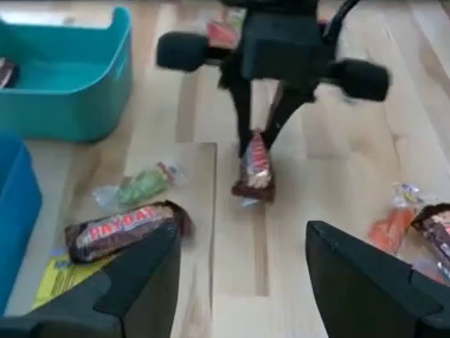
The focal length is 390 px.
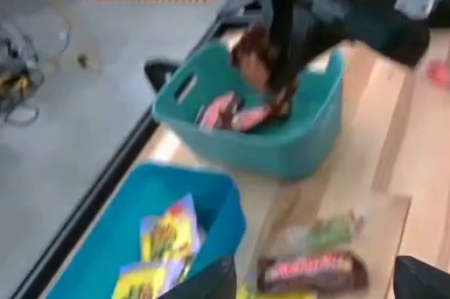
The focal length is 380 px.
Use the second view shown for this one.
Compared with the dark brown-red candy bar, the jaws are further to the left in the image.
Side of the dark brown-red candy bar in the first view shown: left.
